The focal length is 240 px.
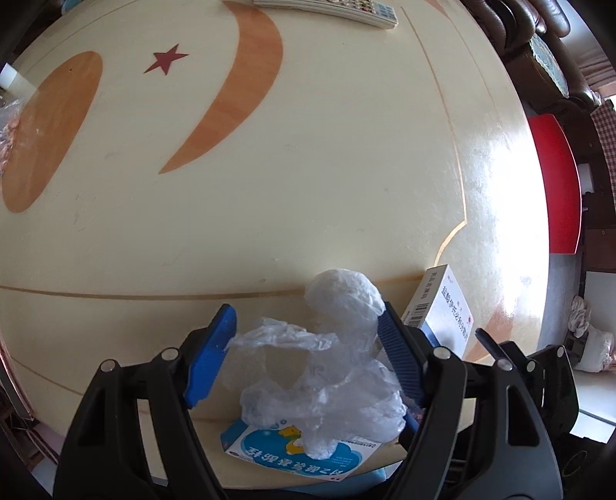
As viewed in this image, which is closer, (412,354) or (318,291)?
(412,354)

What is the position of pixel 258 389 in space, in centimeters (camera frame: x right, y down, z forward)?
(-3.0, 8.6, 12.3)

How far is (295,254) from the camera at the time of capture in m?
0.144

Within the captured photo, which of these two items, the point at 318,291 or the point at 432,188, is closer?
the point at 318,291

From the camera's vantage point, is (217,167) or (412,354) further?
(217,167)

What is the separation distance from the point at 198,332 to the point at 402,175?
16.0 centimetres

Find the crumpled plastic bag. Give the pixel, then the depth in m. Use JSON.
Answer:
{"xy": [327, 370], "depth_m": 0.112}

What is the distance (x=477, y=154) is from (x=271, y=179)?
0.640 feet

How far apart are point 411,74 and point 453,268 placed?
0.583 feet

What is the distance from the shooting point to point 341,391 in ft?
0.343

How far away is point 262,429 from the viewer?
118mm

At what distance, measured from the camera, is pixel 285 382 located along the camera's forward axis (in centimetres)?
14.3

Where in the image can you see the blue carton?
[296, 453]

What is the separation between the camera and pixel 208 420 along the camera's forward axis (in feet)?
0.439

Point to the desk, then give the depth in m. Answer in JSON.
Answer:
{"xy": [308, 174], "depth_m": 0.145}

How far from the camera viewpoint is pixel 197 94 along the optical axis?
130mm

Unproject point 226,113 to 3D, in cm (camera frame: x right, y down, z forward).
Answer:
(-5.5, -9.0, 13.4)

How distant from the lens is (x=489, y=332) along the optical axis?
0.180m

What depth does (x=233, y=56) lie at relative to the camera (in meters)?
0.133

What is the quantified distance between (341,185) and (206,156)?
0.090 metres
